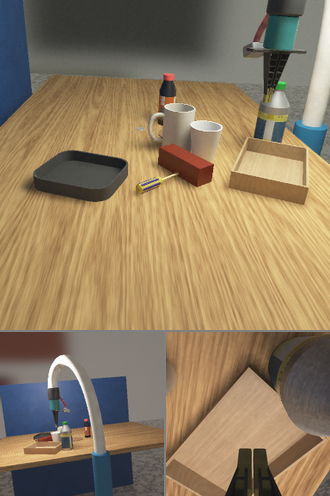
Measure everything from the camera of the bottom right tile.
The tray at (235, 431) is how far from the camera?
Close to 24.7 cm.

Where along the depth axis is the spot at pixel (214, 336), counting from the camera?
19.6 cm from the camera.

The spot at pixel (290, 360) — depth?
Around 10.8 cm.

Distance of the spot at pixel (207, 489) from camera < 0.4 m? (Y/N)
Y

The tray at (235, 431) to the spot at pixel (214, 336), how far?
I get 13.3 cm.

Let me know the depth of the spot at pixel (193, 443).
That's 25.8 cm.

